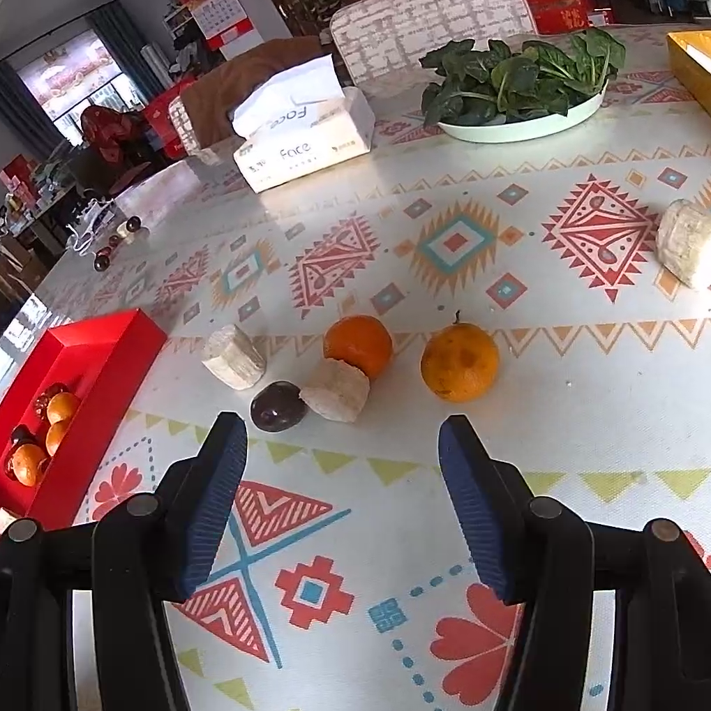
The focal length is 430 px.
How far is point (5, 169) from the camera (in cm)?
326.0
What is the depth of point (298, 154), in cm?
41.6
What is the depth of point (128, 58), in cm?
561.0
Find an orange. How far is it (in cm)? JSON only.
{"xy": [358, 345], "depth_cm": 19.8}
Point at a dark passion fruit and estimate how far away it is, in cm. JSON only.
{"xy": [278, 406], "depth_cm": 20.4}
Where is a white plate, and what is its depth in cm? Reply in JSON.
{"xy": [527, 126], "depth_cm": 28.4}
